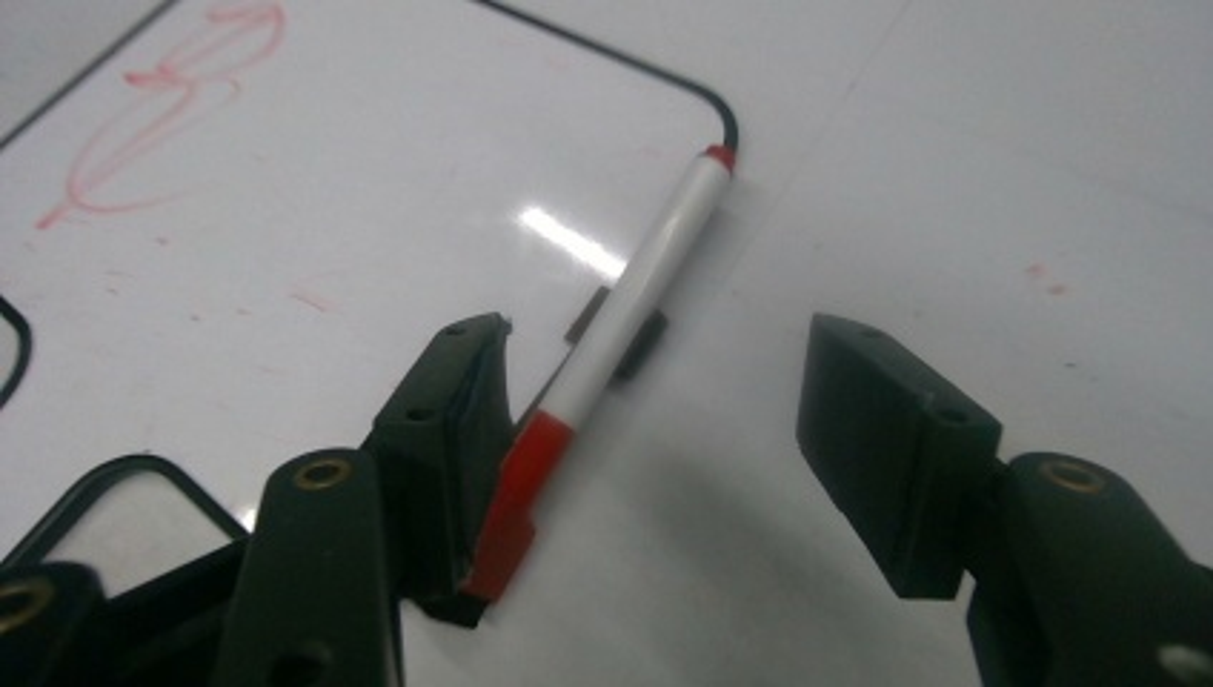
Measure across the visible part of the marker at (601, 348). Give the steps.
True span ≈ 12.1 cm
Edges: (467, 593), (712, 147)
Span in pixels = √((712 - 467)² + (593 - 147)²) = 509 px
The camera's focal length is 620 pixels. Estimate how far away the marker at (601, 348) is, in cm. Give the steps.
Depth = focal length · true span / span in pixels = 620 · 12.1 / 509 = 14.7 cm
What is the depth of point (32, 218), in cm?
18.5
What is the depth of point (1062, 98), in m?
0.16
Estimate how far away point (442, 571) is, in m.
0.07
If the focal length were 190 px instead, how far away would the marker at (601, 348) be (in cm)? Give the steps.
Depth = focal length · true span / span in pixels = 190 · 12.1 / 509 = 4.5 cm
